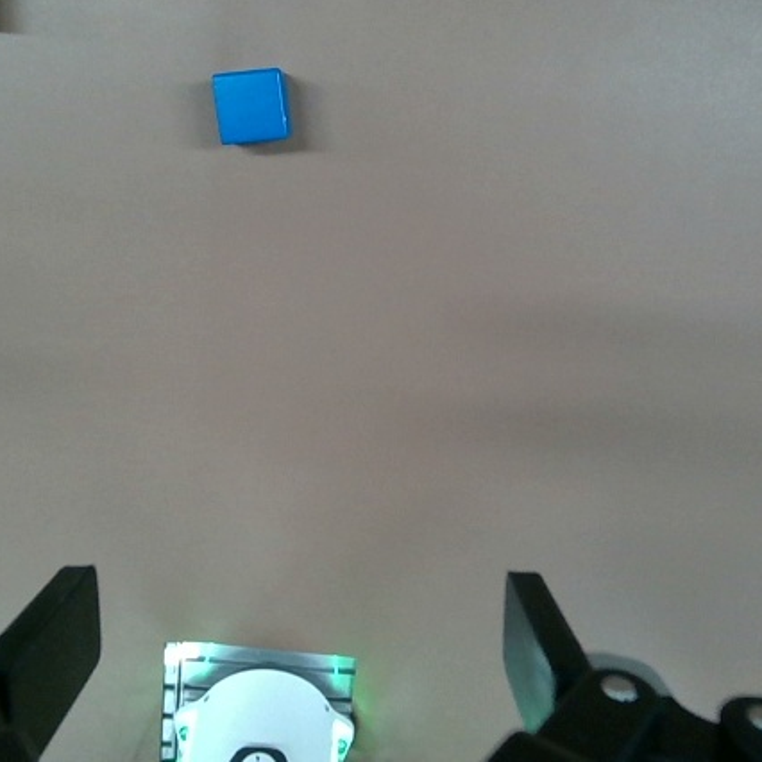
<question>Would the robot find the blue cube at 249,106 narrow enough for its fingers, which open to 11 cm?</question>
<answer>Yes</answer>
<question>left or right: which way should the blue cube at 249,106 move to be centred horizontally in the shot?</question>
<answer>Right</answer>
